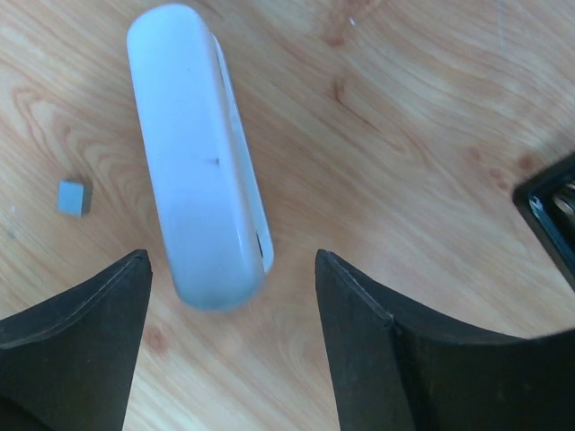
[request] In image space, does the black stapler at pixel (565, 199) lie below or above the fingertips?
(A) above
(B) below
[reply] A
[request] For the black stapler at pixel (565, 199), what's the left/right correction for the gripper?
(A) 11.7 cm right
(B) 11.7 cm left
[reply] A
